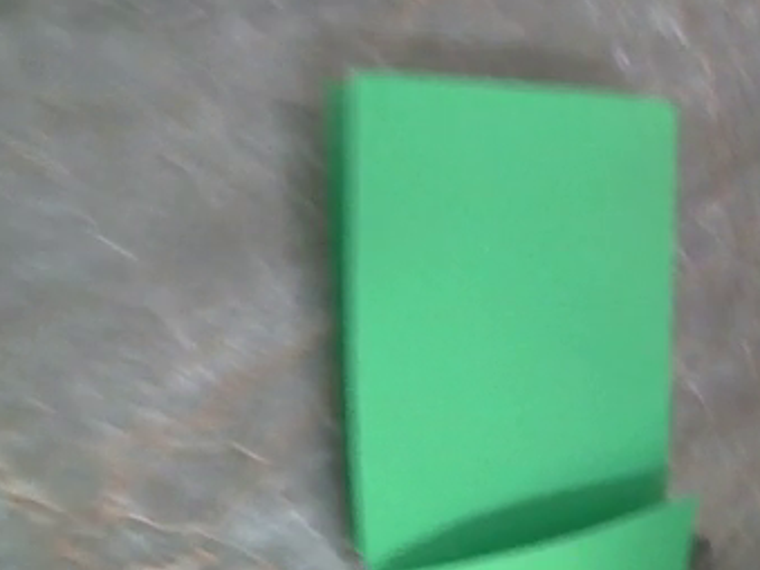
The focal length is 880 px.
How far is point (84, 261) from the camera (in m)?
0.153
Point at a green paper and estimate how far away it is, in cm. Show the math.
Position in the image: (503, 209)
Opposite edges: (493, 559), (506, 83)
Size in pixels = √((506 - 493)² + (559 - 83)²) = 476 px
True size ≈ 10.7 cm
Distance from the camera = focal length × true size / size in pixels = 880 × 10.7 / 476 = 19.8 cm
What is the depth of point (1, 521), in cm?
14.5
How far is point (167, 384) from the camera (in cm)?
16.2
